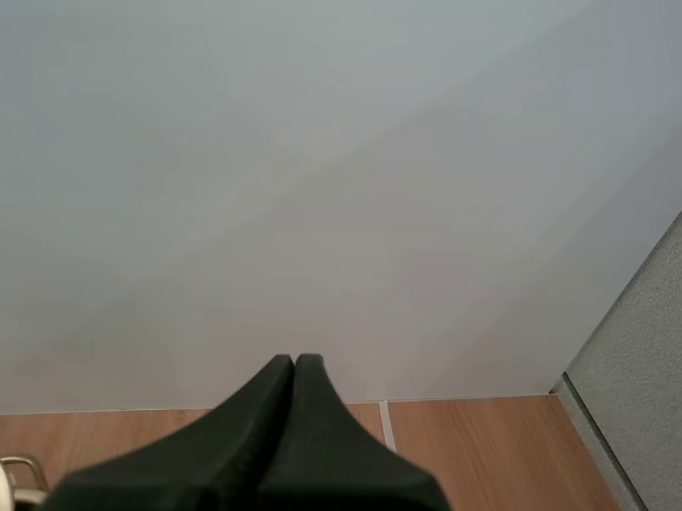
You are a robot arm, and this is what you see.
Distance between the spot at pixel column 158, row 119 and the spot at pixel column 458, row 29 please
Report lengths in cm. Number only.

22.2

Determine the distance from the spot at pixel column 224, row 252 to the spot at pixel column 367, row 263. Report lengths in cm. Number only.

13.7

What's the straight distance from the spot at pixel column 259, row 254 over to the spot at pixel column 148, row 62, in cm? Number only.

18.1

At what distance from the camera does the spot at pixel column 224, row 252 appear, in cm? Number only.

38.6

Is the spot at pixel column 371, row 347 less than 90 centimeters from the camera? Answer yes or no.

yes

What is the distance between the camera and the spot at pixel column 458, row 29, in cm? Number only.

28.0

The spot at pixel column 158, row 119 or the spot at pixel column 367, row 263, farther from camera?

spot at pixel column 367, row 263

